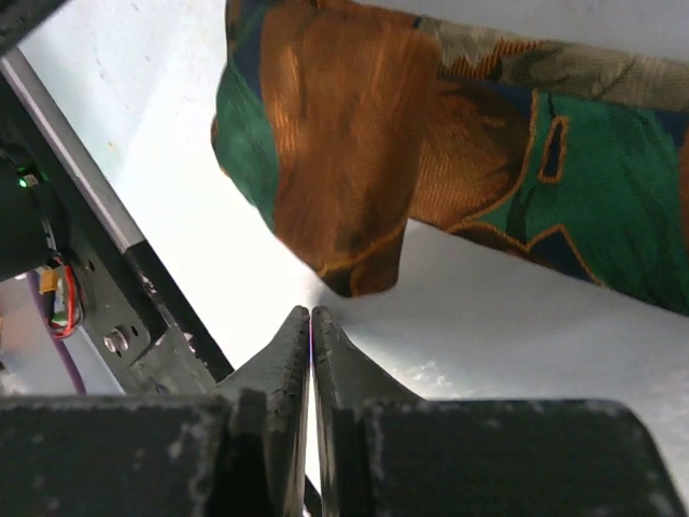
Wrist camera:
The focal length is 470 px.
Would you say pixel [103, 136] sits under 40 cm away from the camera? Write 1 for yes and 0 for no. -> 1
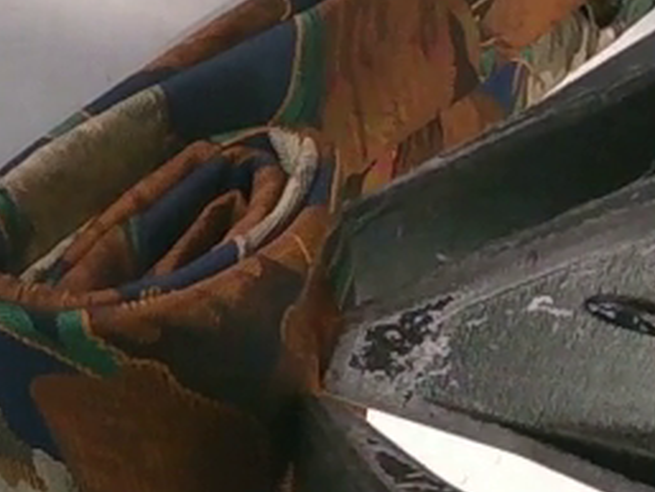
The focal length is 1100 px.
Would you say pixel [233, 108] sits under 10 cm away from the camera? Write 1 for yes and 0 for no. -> 0
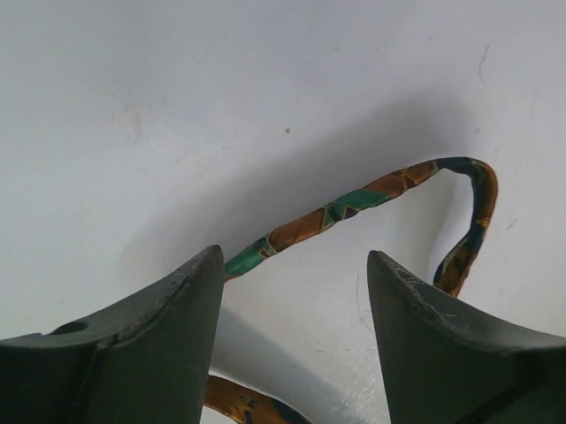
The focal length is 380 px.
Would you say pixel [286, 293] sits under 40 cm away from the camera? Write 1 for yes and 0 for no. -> 1
